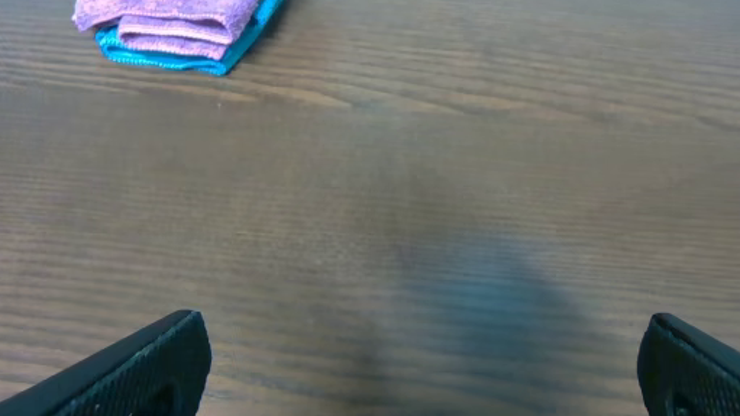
how far left-right is the purple cloth at pixel (180,18) relative to the hand
left: 6.1 inches
How far away along the pointing direction is the purple cloth at pixel (180,18) from the gripper fingertips?
9.5 inches
How far up or down in the gripper frame must the TCP shift to be aligned with the purple cloth at pixel (180,18)?
up: 1.1 inches
